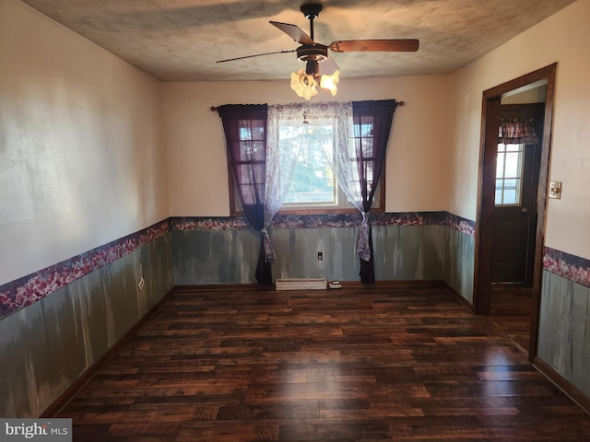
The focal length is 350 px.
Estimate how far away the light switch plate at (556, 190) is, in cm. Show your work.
Opposite edges: (555, 181), (555, 199)
Actual span ≈ 12.2 cm
Apparent span = 199 - 181 = 18 px
Depth = focal length × actual span / apparent span = 350 × 12.2 / 18 = 237.2 cm
